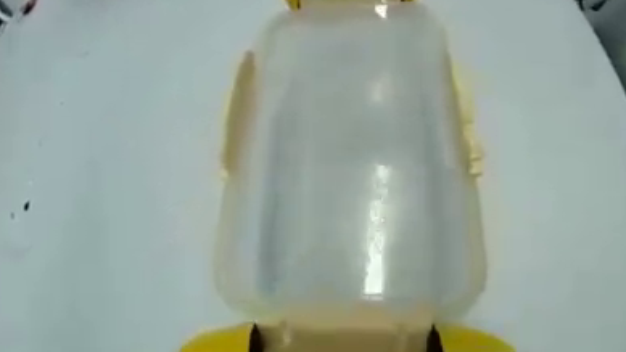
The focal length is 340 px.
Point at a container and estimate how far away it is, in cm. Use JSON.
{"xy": [348, 249], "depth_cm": 18.6}
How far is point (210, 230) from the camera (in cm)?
21.2
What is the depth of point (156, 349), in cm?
17.7
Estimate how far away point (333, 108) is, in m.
0.23
